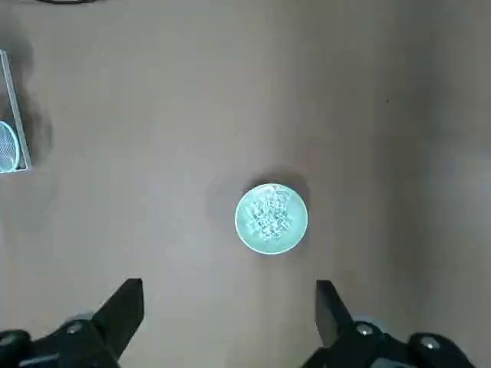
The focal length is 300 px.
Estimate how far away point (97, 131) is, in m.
0.587
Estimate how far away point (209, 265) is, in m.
0.618
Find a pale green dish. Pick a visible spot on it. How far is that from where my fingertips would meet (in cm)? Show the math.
Where the fingertips would meet: at (231, 284), depth ≈ 15.6 cm
Pale green dish: at (271, 216), depth ≈ 59.4 cm
Forward = object depth - fingertip depth = 59.4 - 15.6 = 43.8 cm
Right of the fingertips ≈ 5.8 cm
Down from the fingertips ≈ 0.6 cm
Straight-line distance = sqrt(forward^2 + right^2 + down^2) = sqrt(43.8^2 + 5.8^2 + 0.6^2) = 44.2 cm
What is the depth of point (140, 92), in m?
0.578
